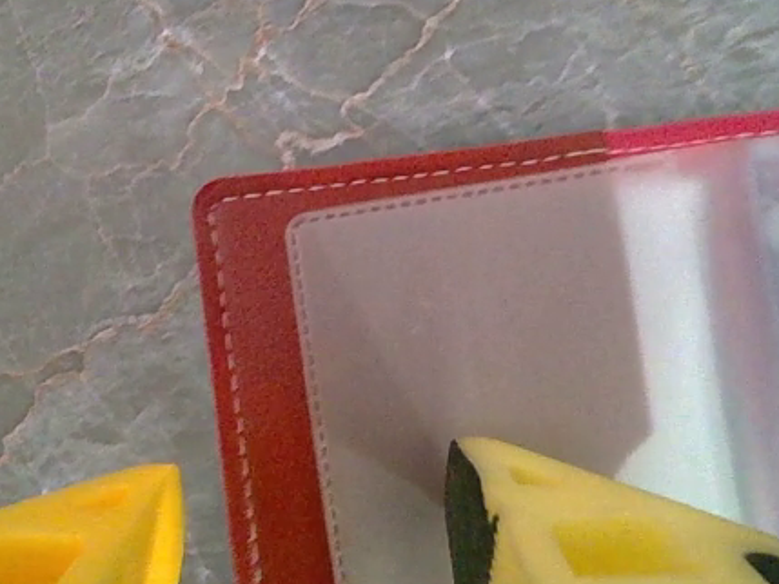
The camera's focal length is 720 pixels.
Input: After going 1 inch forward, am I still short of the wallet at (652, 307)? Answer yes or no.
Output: No.
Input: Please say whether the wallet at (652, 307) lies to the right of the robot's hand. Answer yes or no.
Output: Yes.
